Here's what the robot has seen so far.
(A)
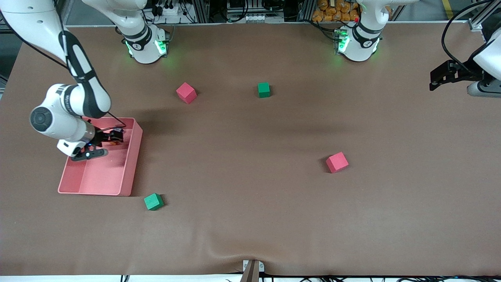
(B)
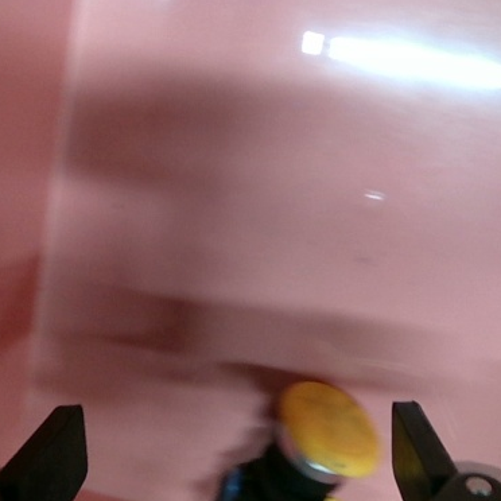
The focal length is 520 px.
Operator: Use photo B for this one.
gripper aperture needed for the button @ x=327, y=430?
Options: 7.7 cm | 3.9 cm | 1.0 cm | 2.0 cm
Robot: 3.9 cm
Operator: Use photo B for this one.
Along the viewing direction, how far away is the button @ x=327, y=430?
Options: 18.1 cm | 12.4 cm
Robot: 18.1 cm
